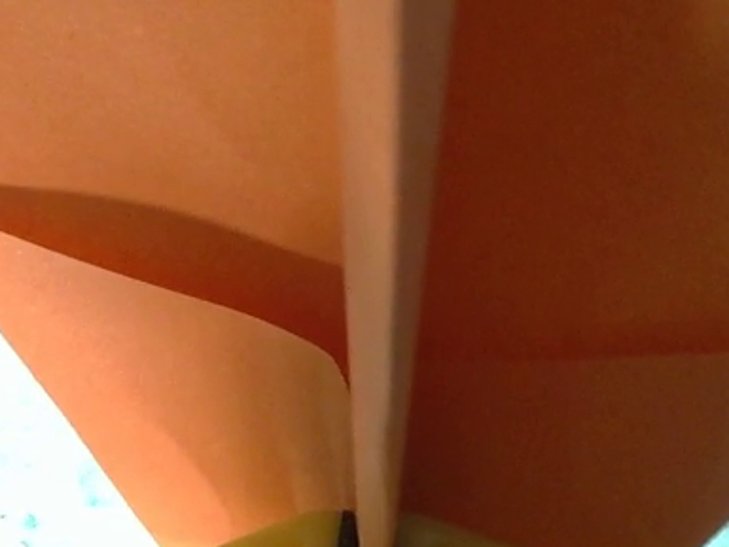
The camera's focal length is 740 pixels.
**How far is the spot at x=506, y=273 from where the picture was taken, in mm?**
89

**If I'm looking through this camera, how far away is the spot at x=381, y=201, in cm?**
8.4

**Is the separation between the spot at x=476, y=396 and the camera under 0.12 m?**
yes

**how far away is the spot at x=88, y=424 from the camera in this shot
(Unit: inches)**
3.8

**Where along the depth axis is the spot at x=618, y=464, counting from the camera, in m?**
0.098

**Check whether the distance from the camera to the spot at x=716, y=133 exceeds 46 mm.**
yes

